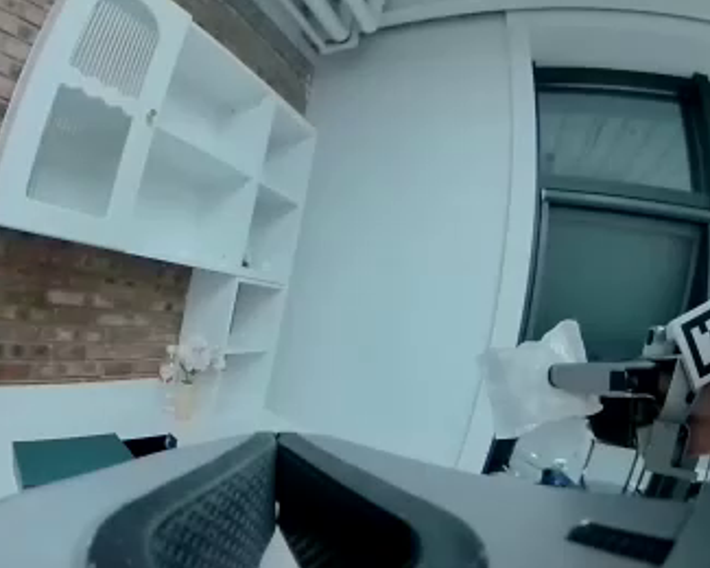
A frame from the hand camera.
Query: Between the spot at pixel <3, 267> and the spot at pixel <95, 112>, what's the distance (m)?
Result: My estimate is 0.501 meters.
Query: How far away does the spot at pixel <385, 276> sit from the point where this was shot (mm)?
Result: Close to 1439 millimeters.
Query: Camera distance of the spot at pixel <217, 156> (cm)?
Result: It's roughly 83.5 centimeters from the lens.
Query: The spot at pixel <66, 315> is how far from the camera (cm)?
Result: I'd say 73.2 centimeters.
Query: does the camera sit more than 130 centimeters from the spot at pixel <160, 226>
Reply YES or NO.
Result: NO
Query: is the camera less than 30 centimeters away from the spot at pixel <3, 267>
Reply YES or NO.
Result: NO
